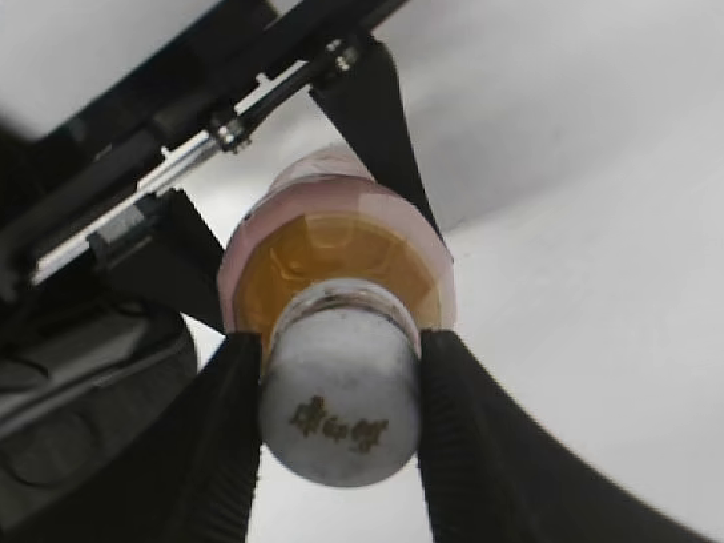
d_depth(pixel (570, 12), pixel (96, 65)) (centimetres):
21.1
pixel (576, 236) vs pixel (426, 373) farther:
pixel (576, 236)
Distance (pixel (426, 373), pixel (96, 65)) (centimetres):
7.0
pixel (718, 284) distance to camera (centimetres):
33.9
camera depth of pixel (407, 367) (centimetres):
11.1
